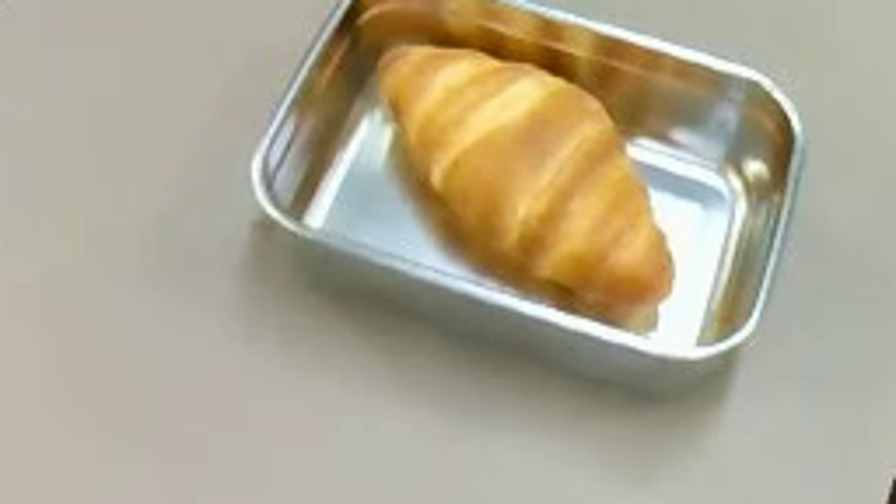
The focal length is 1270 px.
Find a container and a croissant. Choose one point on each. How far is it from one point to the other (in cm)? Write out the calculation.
Container: at (712, 134), depth ≈ 50.9 cm
Croissant: at (533, 180), depth ≈ 46.3 cm
Difference in the image plane ≈ 7.4 cm
Depth difference = 50.9 - 46.3 = 4.6 cm
Total distance = √(difference in the image plane² + depth difference²) = √(7.4² + 4.6²) = 8.7 cm
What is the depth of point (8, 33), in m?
0.53
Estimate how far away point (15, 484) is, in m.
0.42
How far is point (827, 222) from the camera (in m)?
0.51
